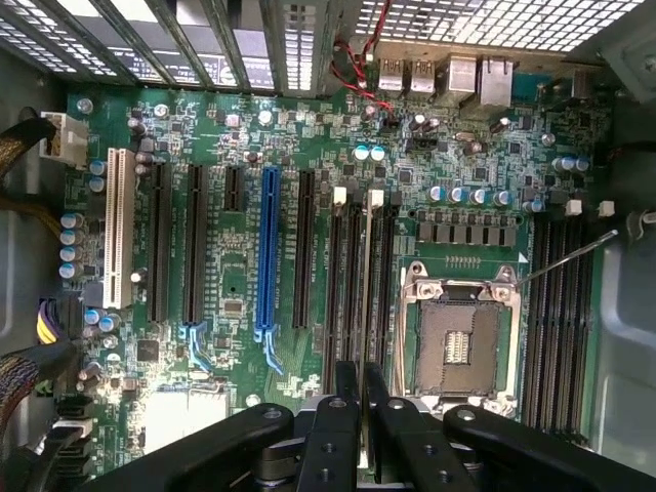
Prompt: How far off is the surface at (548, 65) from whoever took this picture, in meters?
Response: 0.215 m

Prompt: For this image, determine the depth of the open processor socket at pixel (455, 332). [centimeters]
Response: 24.3 cm

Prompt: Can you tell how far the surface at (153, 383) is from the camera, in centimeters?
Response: 23.4 cm

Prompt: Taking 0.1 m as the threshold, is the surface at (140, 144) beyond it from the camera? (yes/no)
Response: yes

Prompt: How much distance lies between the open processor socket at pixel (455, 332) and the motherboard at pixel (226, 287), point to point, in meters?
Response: 0.139 m

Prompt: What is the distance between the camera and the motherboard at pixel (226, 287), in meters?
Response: 0.235 m

